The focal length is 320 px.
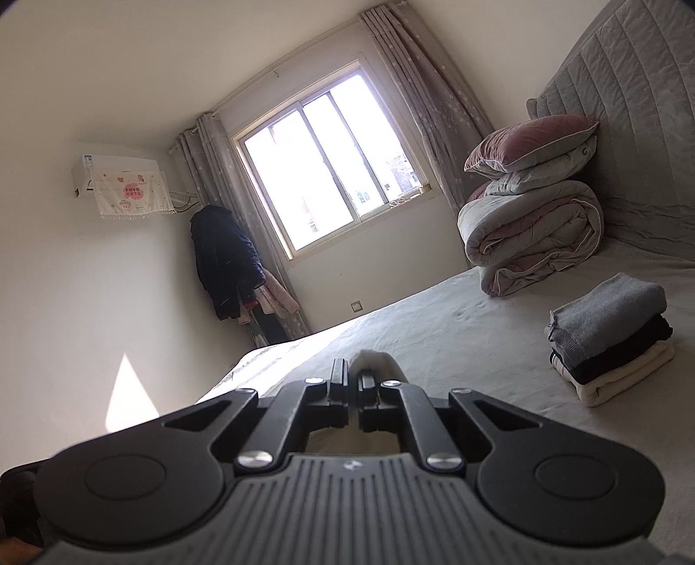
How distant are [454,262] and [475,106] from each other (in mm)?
1290

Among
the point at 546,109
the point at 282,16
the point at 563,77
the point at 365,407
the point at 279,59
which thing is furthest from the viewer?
the point at 279,59

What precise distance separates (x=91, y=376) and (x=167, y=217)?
1.559 metres

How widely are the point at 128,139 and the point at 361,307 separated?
2624 mm

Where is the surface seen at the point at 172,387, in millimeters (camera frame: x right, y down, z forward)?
(-1252, 692, 1962)

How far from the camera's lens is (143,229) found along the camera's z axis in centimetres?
215.5

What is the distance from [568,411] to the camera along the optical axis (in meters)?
0.390

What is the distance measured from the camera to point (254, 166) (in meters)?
2.839

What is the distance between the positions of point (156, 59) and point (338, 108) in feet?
5.337

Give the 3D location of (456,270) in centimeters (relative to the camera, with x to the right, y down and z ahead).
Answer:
(85.6, -15.4, 251.1)

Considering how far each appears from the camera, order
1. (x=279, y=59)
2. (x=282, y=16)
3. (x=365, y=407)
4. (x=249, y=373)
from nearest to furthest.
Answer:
(x=365, y=407)
(x=249, y=373)
(x=282, y=16)
(x=279, y=59)

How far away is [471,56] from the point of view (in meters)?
1.686

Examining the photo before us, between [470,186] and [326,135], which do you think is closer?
[470,186]

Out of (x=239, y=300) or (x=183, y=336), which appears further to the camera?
(x=239, y=300)

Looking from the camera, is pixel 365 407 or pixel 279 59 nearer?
pixel 365 407

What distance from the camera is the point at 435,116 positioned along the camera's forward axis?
215.8cm

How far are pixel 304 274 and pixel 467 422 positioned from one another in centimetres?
281.6

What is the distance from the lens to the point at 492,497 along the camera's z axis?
4.3 centimetres

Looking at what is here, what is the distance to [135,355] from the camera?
177.3 cm

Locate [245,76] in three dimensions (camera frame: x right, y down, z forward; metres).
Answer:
(-0.954, -1.943, 2.386)

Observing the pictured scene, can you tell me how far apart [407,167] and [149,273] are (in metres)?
2.254

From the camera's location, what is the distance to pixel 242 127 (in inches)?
105.40

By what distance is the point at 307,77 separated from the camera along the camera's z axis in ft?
7.972
